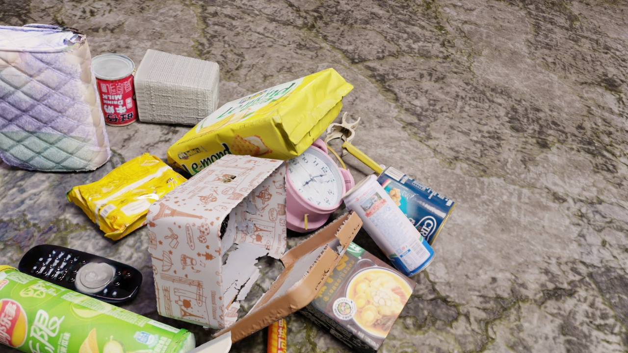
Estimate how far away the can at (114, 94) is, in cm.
69.0
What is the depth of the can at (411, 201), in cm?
63.9
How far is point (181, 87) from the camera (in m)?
0.674
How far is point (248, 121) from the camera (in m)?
0.588
